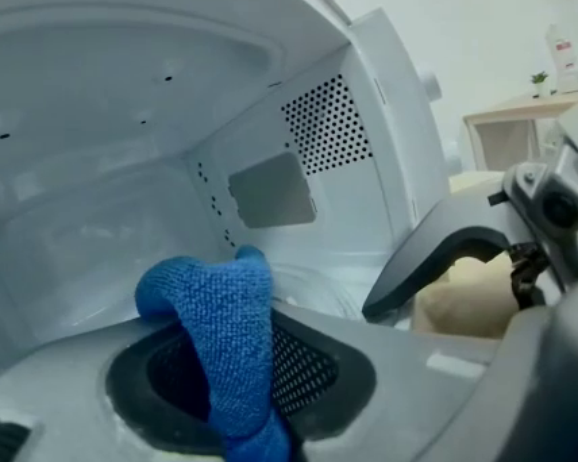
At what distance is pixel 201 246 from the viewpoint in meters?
0.296

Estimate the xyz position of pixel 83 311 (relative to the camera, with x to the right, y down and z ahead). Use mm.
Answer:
(-235, 109, 161)

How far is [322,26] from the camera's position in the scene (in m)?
0.085

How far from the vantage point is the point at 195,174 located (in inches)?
10.67

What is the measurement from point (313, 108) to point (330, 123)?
0.018 metres

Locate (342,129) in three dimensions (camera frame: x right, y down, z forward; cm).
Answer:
(4.4, -7.7, 14.8)

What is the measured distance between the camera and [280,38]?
0.288ft

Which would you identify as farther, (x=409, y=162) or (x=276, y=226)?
(x=276, y=226)

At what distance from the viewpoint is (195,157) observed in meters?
0.256

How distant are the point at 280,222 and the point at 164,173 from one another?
18.0 centimetres

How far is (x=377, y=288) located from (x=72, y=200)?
30.9cm

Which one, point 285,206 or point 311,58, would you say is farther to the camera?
point 285,206

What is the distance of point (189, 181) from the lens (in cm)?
27.6

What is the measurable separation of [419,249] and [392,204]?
0.051 m

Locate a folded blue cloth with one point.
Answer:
[218, 322]

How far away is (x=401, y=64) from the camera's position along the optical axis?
0.133 m

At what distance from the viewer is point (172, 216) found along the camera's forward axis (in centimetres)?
26.2

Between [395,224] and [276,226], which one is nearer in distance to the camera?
[395,224]
